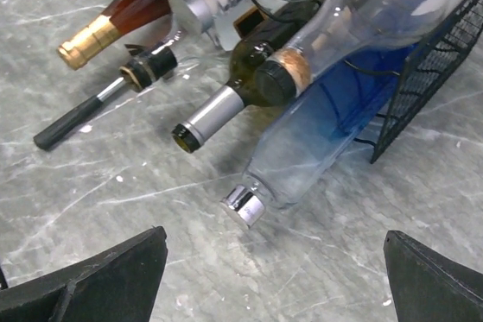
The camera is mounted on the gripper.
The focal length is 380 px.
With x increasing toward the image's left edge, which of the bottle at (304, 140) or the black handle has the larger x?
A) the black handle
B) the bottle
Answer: A) the black handle
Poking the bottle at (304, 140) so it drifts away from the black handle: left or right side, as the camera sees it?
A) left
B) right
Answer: A) left
